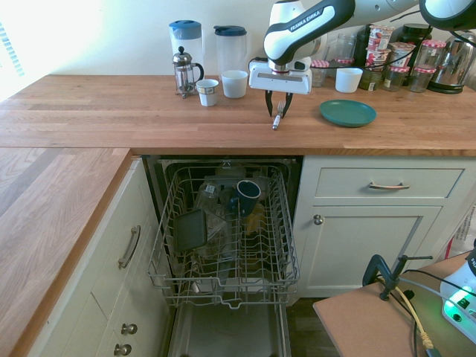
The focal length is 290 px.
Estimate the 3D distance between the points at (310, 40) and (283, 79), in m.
0.252
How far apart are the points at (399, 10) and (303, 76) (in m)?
0.344
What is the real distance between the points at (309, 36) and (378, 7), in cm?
14.1
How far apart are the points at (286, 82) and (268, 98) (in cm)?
8.8
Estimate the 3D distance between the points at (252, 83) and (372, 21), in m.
0.421
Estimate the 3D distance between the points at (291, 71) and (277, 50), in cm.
17.3
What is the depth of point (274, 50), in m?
0.727
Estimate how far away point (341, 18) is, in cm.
59.5
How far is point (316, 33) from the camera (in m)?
0.642
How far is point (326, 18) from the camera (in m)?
0.613
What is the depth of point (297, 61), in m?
0.856
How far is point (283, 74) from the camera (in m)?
0.909
